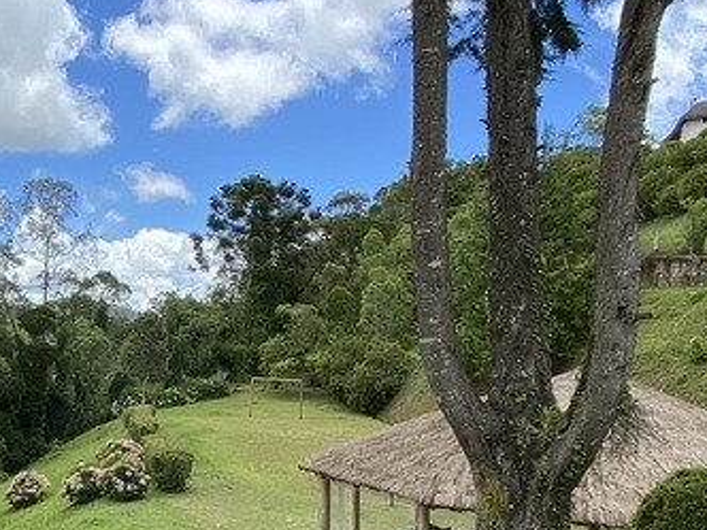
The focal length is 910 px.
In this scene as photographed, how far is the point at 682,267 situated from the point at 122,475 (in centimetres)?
1520

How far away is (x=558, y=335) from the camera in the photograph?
2073cm

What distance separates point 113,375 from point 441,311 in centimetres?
2709

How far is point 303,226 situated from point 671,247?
62.1 ft

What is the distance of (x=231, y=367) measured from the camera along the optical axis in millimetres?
38656

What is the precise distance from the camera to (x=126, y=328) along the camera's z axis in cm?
3549

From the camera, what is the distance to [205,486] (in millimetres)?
17738

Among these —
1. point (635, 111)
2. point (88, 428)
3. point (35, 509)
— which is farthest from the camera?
point (88, 428)

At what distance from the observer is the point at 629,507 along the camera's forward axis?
1015 cm

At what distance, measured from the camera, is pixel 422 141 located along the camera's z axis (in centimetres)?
771

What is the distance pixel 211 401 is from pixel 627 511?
23737 millimetres

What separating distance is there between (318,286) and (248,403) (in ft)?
37.5

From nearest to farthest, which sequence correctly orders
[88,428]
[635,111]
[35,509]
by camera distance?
[635,111] → [35,509] → [88,428]

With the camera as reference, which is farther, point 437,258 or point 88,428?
point 88,428

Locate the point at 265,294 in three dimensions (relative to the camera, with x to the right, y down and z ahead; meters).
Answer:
(-4.32, 1.42, 42.27)

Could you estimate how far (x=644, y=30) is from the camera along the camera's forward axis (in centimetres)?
742

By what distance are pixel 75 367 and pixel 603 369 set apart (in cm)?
2591

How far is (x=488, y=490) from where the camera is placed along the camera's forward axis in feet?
25.9

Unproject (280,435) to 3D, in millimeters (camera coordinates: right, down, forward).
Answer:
(-2046, 4497, 23913)

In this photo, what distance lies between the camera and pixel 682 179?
119 ft

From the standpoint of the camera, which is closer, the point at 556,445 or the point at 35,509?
the point at 556,445

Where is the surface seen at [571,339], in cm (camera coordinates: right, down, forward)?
(429, 165, 2081)

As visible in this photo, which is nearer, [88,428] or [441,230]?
[441,230]
